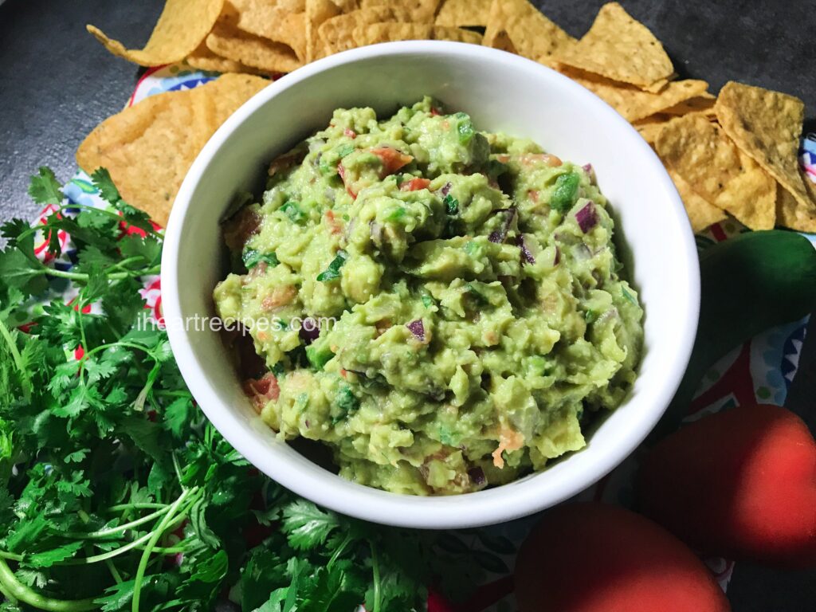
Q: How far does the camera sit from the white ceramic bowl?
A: 34 cm from the camera.
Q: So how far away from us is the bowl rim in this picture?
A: The camera is 29 cm from the bowl rim.
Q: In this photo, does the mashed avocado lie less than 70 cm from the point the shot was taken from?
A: Yes
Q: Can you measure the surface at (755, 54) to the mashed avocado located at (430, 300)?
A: It's about 23 cm.
